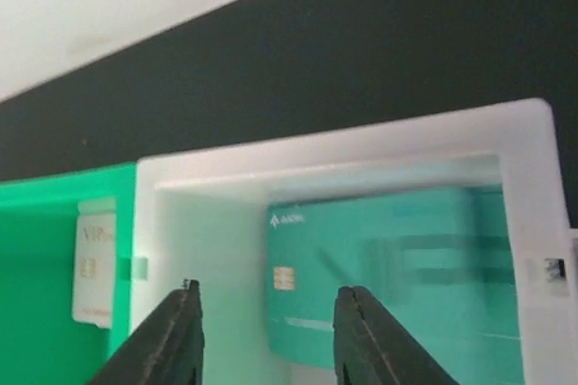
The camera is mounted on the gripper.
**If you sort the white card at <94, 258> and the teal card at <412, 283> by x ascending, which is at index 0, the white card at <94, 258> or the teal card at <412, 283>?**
The white card.

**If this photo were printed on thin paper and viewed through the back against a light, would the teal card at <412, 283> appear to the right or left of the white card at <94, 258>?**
Left.

